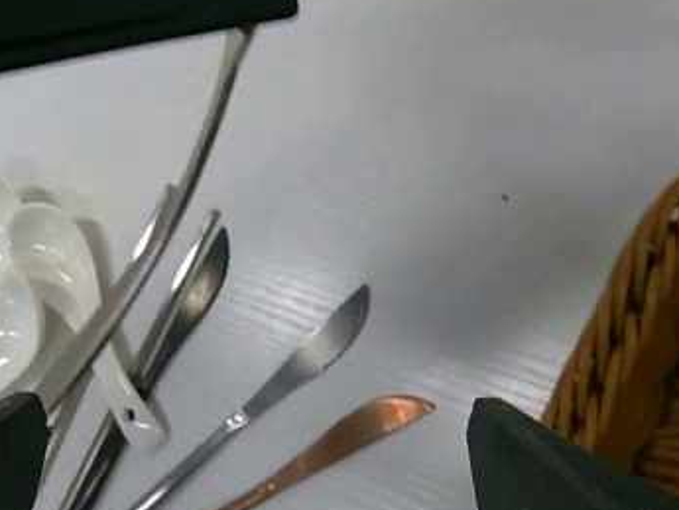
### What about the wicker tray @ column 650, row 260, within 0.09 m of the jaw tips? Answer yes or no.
no

